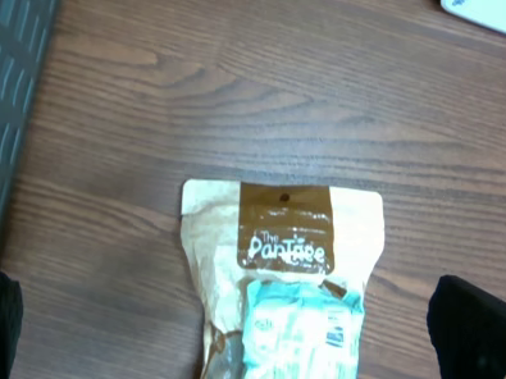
end effector approach offset of the snack pouch seen at (282, 243): 17 cm
lateral gap from the jaws to the snack pouch seen at (282, 243): 5 cm to the right
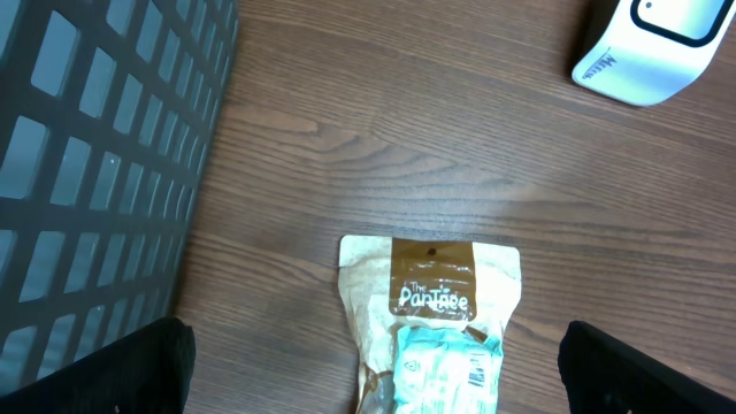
end effector approach offset of the snack pouch seen at (430, 292): 17 cm
lateral gap from the jaws to the snack pouch seen at (430, 292): 5 cm to the right
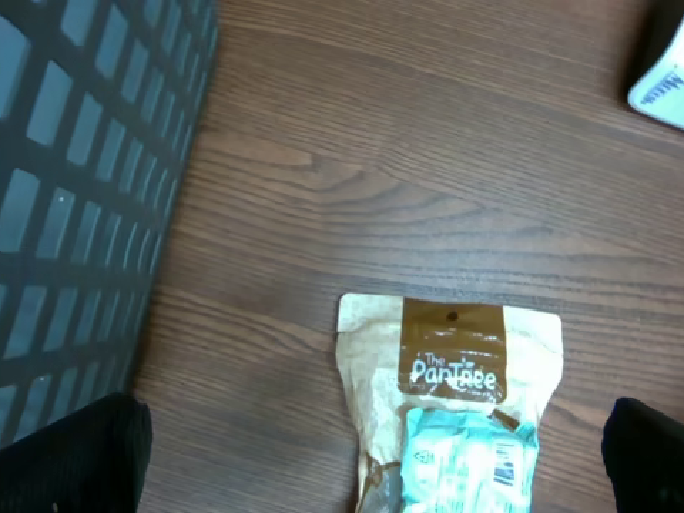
end effector approach offset of the snack pouch seen at (449, 368): 16 cm
lateral gap from the jaws to the snack pouch seen at (449, 368): 5 cm to the right
